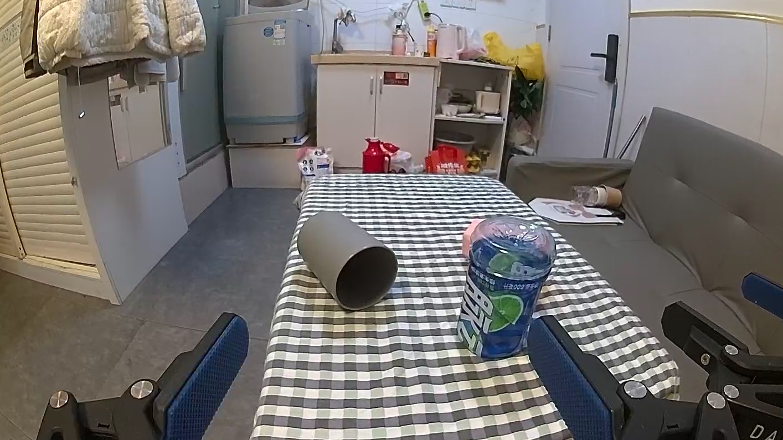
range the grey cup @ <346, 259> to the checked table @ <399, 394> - 0.125 metres
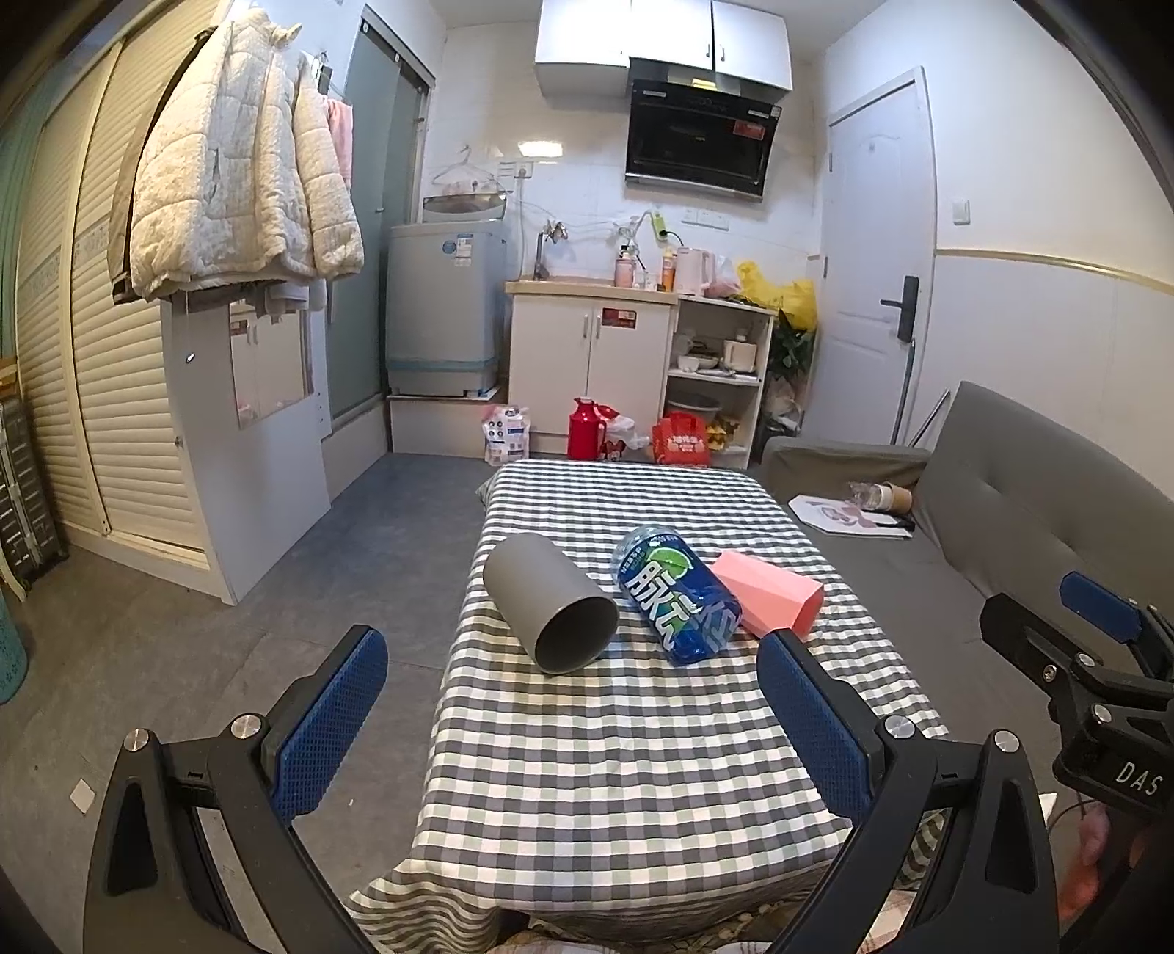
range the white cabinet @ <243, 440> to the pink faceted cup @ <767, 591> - 1.271 metres
